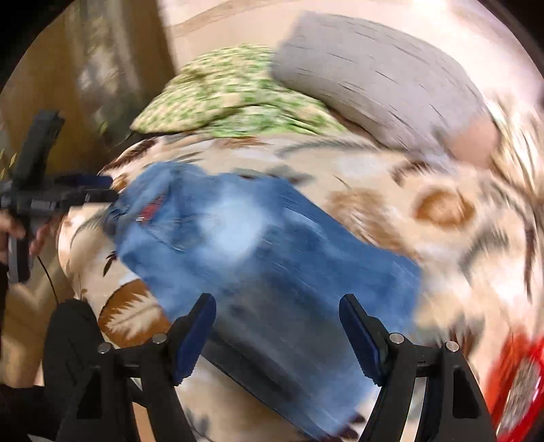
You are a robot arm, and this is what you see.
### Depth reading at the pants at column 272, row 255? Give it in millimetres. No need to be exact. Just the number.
220

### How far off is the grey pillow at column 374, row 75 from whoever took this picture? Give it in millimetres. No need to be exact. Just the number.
317

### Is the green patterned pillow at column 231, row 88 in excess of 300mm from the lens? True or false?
True

